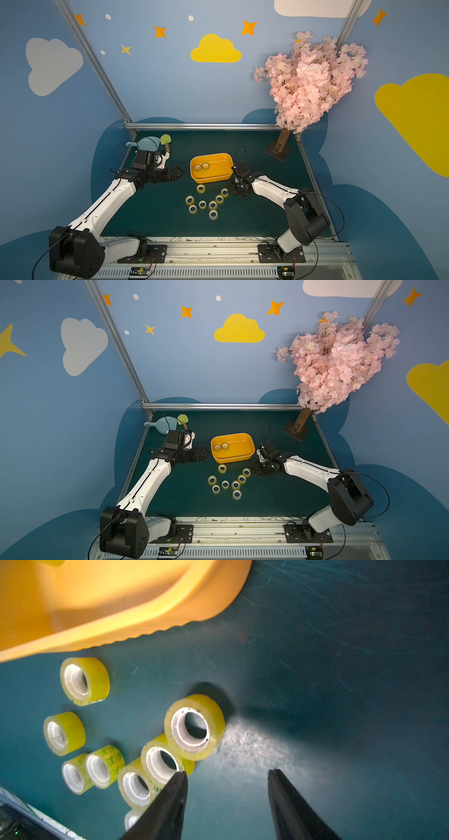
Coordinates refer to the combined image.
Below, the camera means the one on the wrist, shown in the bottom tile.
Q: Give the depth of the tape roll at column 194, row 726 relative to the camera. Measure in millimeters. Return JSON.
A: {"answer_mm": 147}
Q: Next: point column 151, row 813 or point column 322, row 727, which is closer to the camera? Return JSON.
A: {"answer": "point column 151, row 813"}
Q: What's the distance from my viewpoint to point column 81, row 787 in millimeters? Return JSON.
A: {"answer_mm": 201}
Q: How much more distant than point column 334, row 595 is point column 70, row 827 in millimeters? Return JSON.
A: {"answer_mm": 160}
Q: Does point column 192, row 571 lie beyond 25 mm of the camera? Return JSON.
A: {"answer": true}
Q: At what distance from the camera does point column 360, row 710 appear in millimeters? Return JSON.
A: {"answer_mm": 104}
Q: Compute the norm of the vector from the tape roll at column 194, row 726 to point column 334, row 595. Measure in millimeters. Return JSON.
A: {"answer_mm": 135}
